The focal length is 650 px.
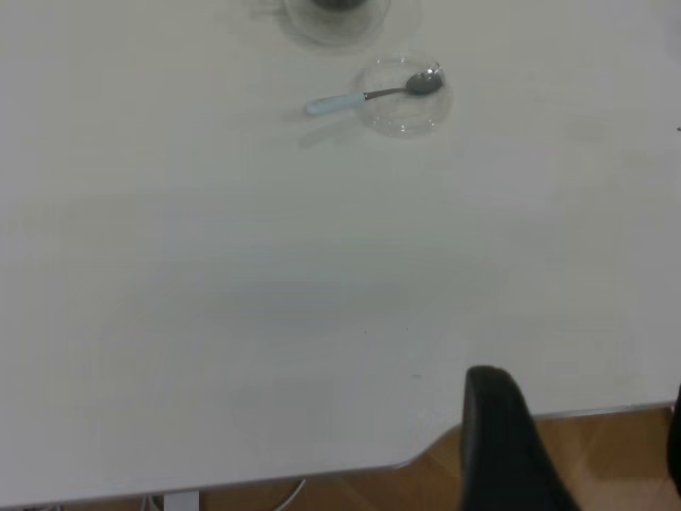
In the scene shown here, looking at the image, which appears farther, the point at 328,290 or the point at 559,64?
the point at 559,64

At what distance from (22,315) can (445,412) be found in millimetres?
315

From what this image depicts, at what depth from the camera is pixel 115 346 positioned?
476 mm

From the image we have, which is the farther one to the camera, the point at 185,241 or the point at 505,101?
the point at 505,101

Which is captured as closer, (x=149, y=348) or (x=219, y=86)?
(x=149, y=348)

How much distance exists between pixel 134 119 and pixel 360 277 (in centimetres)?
23.7

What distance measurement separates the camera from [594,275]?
1.706ft

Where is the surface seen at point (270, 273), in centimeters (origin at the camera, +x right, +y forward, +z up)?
(-6.0, 50.6, -0.8)

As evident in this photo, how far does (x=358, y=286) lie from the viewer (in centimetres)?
50.5

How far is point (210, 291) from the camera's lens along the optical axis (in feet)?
1.63

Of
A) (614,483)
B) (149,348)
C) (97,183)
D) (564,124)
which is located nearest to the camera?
(149,348)

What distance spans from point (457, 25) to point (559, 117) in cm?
13.5

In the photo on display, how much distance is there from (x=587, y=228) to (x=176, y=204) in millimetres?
335

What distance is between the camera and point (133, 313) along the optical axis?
48.7 cm

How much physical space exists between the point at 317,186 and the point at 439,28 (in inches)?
8.27

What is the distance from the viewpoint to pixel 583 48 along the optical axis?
0.62 metres

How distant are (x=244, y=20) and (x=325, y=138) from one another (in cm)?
15.0

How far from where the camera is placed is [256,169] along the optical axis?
0.54 meters

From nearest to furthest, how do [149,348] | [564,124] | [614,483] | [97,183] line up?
[149,348]
[97,183]
[564,124]
[614,483]

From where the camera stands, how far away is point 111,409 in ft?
1.50

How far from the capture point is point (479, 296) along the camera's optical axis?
1.664 ft

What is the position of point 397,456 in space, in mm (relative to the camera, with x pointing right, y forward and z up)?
(35, 456, -135)

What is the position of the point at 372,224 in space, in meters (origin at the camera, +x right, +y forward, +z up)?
(0.021, 0.529, 0.032)
